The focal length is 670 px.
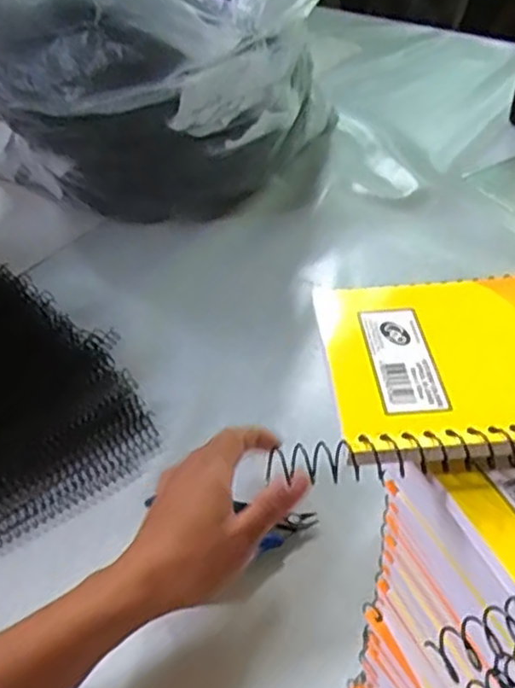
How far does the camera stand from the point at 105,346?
60.1cm

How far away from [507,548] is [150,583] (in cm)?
24.6

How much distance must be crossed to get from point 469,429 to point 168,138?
0.539 m

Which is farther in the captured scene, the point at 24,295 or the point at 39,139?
the point at 39,139

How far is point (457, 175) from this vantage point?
853mm

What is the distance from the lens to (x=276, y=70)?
640 mm

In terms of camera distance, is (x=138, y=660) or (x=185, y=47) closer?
(x=138, y=660)

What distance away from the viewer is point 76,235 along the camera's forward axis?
2.547 ft

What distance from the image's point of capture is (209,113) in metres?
0.642

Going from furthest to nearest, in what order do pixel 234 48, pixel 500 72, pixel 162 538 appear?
pixel 500 72 > pixel 234 48 > pixel 162 538

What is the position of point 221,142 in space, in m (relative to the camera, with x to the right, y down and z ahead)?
(-0.036, -0.203, 0.682)

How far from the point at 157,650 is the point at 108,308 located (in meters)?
0.344

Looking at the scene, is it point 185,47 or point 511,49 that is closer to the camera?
point 185,47

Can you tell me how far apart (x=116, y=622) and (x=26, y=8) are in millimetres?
482

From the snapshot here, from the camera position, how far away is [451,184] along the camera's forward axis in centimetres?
83.4

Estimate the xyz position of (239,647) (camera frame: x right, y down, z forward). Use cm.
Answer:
(-1.1, 19.1, 42.6)

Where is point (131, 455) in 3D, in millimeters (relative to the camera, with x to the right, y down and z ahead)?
(-99, 89, 542)

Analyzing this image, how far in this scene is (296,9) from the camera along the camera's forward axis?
58.7cm

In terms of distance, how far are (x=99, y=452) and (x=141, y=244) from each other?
303 mm

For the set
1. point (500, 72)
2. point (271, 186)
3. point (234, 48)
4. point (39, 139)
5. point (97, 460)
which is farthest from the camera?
point (500, 72)

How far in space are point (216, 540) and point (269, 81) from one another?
446 mm

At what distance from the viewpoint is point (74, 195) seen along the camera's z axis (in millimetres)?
774

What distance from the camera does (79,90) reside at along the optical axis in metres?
0.572
